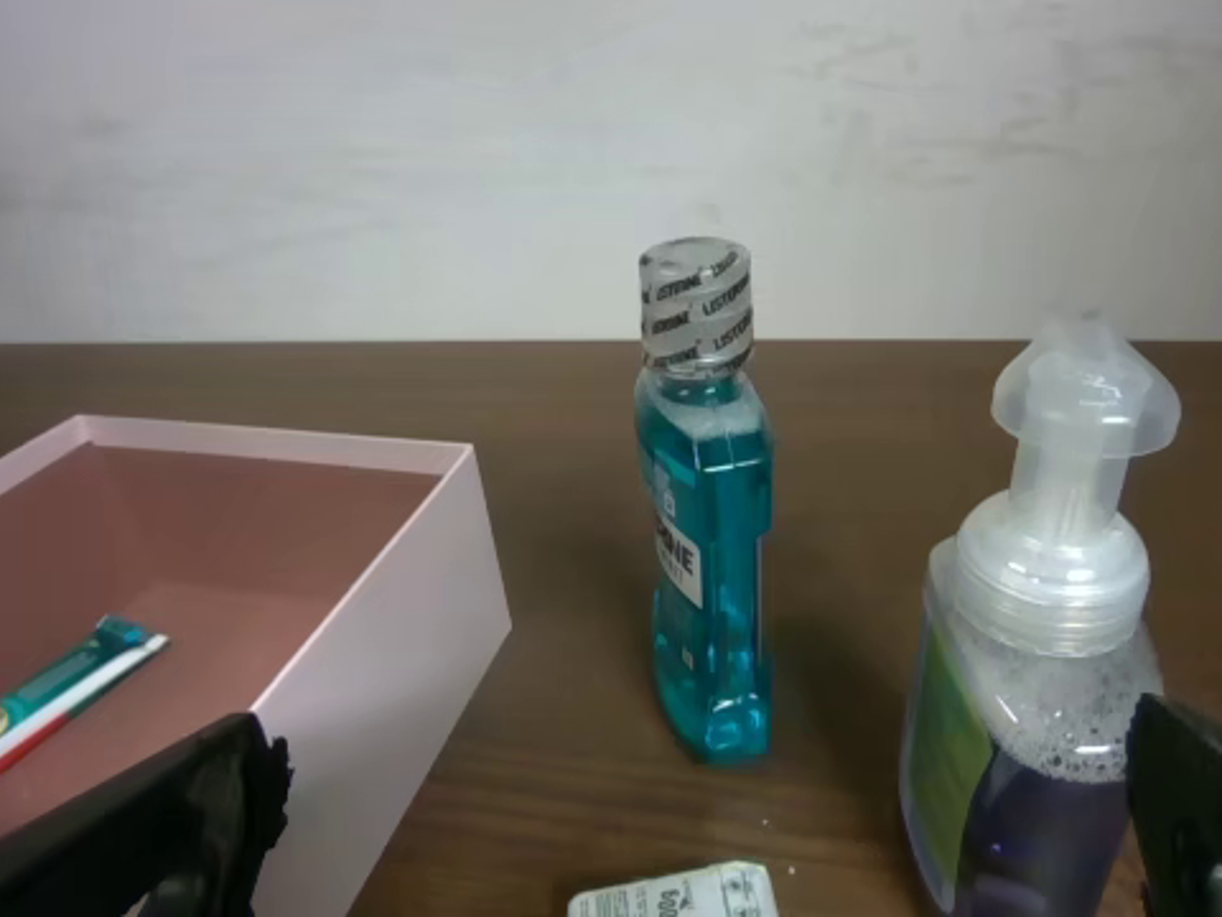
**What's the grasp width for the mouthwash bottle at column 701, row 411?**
approx. 0.035 m

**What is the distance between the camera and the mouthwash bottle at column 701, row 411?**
approx. 0.231 m

